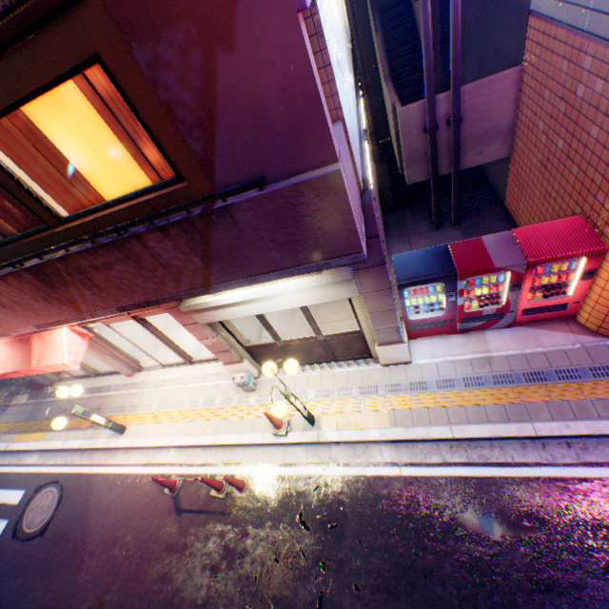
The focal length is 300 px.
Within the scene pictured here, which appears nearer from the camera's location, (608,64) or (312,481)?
(608,64)

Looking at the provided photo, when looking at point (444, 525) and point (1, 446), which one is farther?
point (1, 446)

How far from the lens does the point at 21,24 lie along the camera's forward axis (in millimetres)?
2889

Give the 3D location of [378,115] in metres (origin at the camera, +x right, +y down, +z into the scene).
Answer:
(3.34, -8.55, 13.79)

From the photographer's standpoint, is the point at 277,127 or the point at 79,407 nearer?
the point at 277,127

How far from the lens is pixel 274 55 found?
234 centimetres

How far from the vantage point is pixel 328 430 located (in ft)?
22.4

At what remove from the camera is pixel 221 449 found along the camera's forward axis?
7656mm

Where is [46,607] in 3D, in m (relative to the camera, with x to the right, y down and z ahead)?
(-5.73, 6.73, 6.76)

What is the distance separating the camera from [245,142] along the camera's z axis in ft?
9.34

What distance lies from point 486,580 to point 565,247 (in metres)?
5.55

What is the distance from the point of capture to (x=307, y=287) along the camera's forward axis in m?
5.33

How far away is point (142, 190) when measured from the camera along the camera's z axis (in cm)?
490

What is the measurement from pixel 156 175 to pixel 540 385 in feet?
26.5

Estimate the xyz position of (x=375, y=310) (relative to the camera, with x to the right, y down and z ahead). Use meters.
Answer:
(1.36, 0.12, 5.83)

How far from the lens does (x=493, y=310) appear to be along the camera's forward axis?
6.41 meters

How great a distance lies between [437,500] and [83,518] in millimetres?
8635

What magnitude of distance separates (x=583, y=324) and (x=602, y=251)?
192 centimetres

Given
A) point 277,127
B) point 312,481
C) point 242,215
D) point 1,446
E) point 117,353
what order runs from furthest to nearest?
point 1,446
point 117,353
point 312,481
point 242,215
point 277,127

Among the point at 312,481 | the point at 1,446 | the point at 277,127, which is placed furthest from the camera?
the point at 1,446

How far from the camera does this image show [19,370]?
7.84m

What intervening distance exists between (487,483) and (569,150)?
6208 mm

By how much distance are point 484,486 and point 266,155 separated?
640 cm
